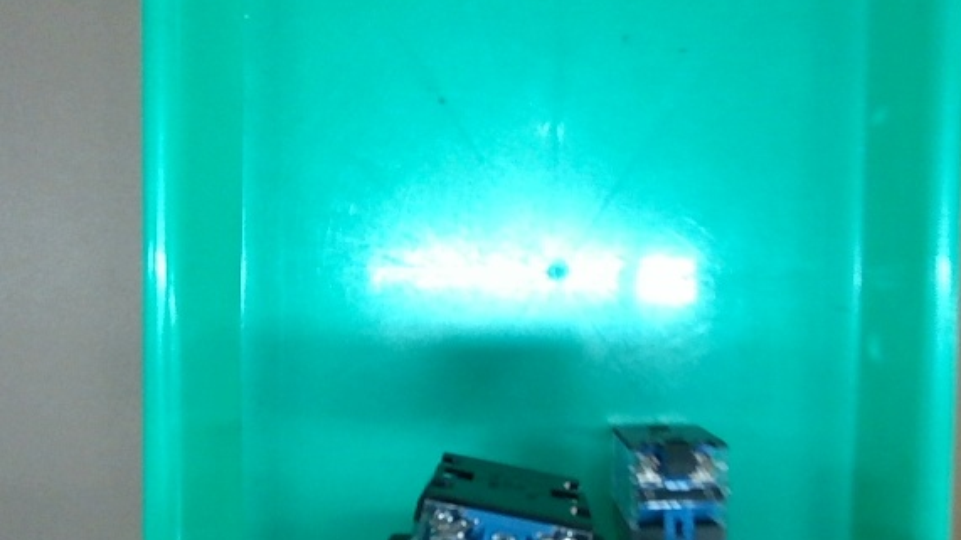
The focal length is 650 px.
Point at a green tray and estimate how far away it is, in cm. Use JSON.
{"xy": [499, 195], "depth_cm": 22.1}
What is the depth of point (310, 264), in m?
0.219
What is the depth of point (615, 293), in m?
0.223
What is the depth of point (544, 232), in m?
0.222
